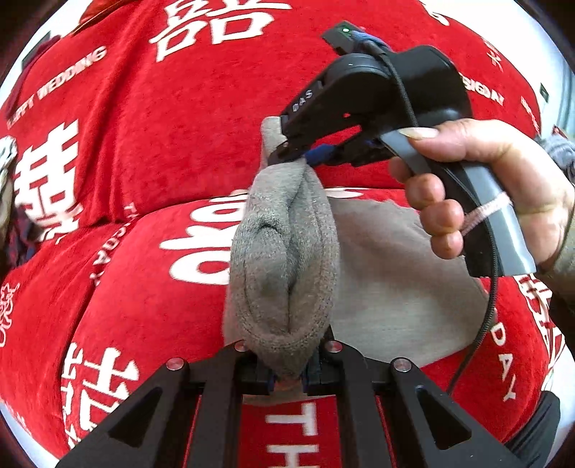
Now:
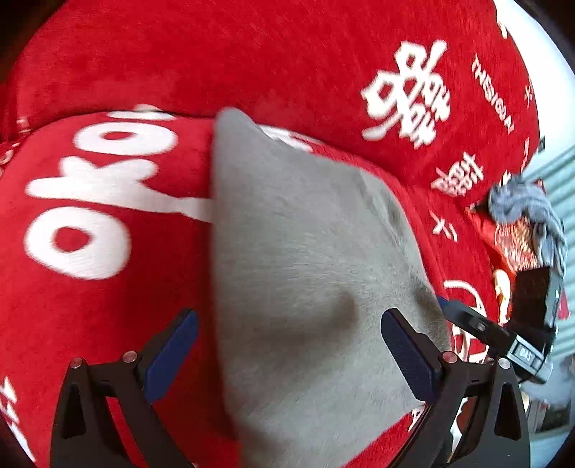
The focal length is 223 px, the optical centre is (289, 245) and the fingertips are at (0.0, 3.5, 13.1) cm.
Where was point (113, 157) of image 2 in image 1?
[230, 223]
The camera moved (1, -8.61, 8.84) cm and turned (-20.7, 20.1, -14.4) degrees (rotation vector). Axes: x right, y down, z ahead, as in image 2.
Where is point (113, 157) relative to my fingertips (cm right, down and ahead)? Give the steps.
Match in image 1: (230, 223)
Lens distortion: too large to triangulate
Estimated depth ≈ 15.7 cm
Right of the camera ≈ -17.6 cm
Down from the camera ≈ -8.7 cm
From the fingertips = (right, down, depth) − fingertips = (-17.6, -8.7, 15.7) − (0.0, 3.5, 13.1) = (-17.6, -12.2, 2.6) cm
If I closed now, would that point be between the fingertips? no
